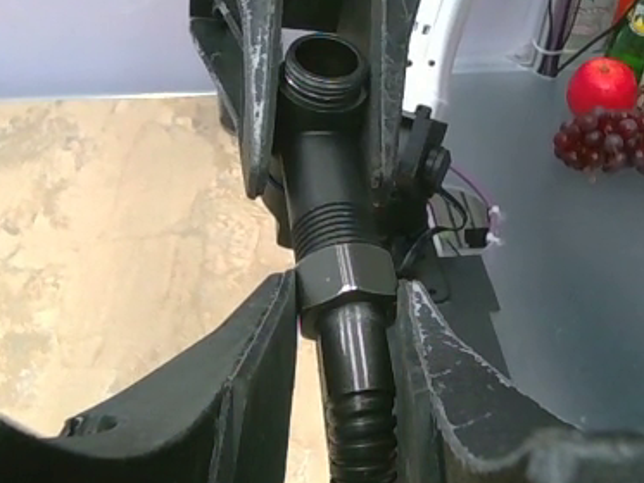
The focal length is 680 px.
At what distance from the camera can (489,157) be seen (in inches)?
28.57

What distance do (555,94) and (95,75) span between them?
0.569 meters

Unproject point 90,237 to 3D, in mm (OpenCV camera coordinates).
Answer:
(-215, -5, 651)

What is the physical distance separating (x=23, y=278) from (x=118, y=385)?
0.482 ft

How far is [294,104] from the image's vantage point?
0.529 feet

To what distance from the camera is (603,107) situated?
0.695m

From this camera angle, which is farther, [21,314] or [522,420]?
[21,314]

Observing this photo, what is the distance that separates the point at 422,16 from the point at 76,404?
397 mm

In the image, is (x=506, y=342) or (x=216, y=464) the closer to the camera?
(x=216, y=464)

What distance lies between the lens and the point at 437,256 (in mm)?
628

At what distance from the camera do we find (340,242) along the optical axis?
14.5 cm

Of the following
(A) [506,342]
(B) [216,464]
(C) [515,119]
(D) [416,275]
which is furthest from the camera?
(C) [515,119]

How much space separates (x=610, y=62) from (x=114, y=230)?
0.562 meters

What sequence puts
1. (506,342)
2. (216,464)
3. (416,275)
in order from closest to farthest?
(216,464), (506,342), (416,275)

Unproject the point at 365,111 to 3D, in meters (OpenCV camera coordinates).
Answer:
(0.011, -0.032, 0.166)

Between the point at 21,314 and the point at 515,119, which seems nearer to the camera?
the point at 21,314

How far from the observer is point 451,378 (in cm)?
9.0

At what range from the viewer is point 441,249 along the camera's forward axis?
2.076ft

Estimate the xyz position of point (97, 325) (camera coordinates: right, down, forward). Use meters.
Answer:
(-0.185, 0.068, 0.586)

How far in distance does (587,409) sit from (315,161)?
1.470ft

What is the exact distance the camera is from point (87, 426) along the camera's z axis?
0.075m

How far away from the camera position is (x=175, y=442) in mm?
66

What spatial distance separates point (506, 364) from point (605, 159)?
276 millimetres
